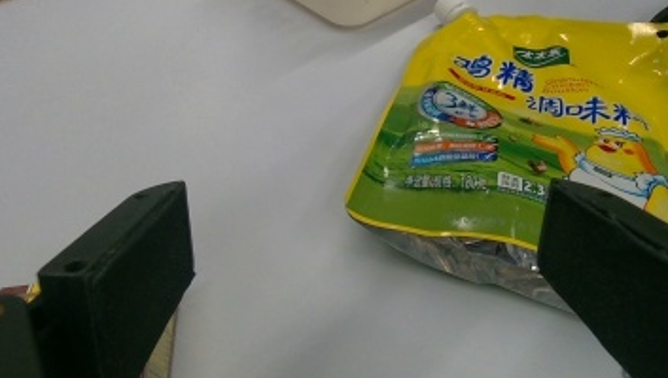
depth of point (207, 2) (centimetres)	31.7
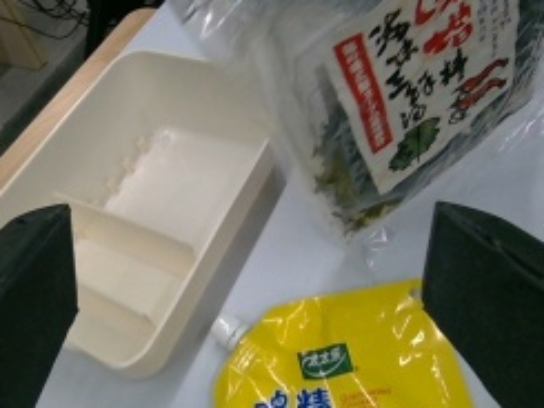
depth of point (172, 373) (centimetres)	32.2
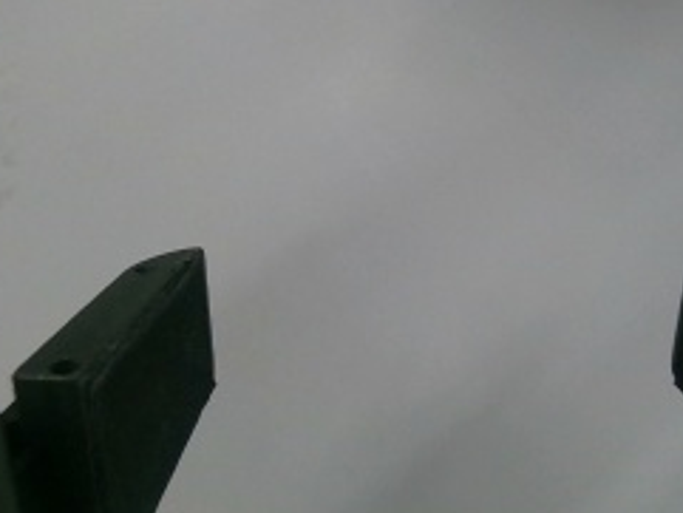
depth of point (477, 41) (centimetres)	24.2
